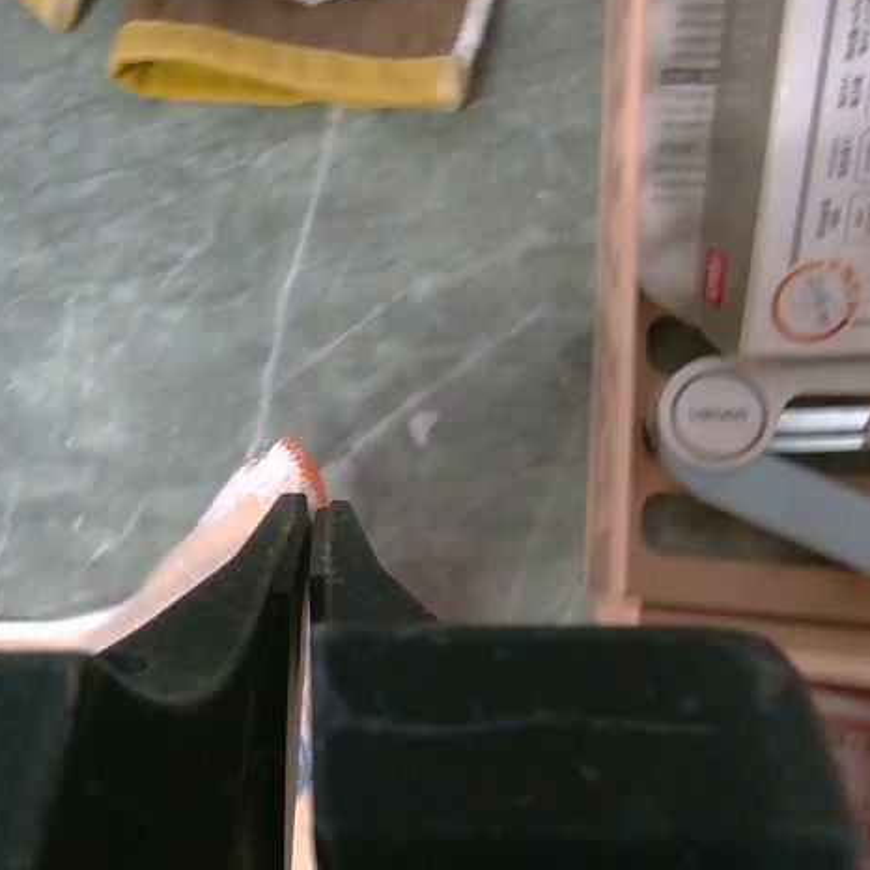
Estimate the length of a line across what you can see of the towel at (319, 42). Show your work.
Physical size ~ 11.7 cm
Opposite edges: (114, 42), (480, 42)
Apparent size = 480 - 114 = 366 px
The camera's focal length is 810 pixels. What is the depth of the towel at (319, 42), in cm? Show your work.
Distance from the camera = focal length * physical size / apparent size = 810 * 11.7 / 366 = 25.9 cm
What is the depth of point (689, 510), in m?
0.209
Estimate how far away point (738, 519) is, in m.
0.205
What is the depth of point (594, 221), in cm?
23.1
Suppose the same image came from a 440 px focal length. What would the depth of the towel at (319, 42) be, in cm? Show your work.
Distance from the camera = focal length * physical size / apparent size = 440 * 11.7 / 366 = 14.1 cm
